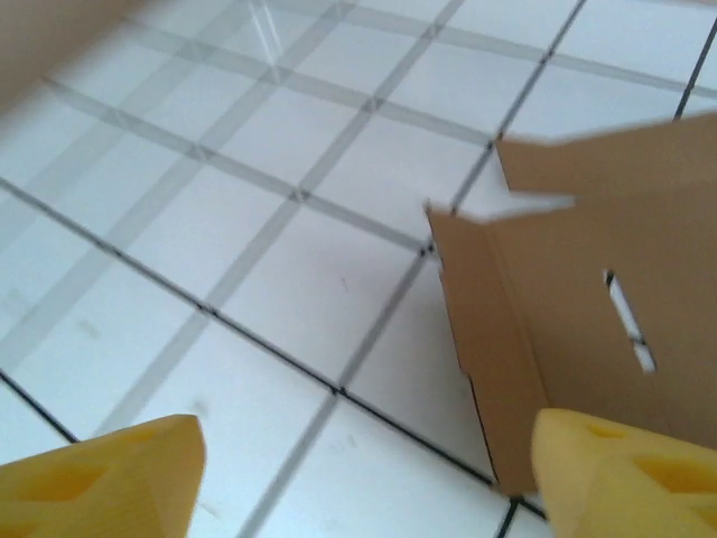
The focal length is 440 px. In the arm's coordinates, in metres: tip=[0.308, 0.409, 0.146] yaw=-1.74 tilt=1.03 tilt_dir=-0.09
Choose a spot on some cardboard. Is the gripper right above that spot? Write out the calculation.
Cardboard: at (541, 336)
Where the gripper would land: (402, 500)
Gap right in the picture ≈ 0.079 m
Gap up in the picture ≈ 0.077 m
Picture right, in the arm's axes = (cos(yaw), sin(yaw)) = (cos(-1.74), sin(-1.74)) = (-0.168, -0.986)
Picture up, in the arm's axes = (-sin(yaw), cos(yaw)) = (0.986, -0.168)
Move = gap right * picture right + gap up * picture up = 0.079 * (-0.168, -0.986) + 0.077 * (0.986, -0.168) = (0.063, -0.091) m
Goal = tip + move = (0.308, 0.409) + (0.063, -0.091) = (0.371, 0.318) m
Distance to move = sqrt(0.063^2 + (-0.091)^2) = 0.111 m
Lined up (within 0.02 m)? 0.111 >= 0.02, so no
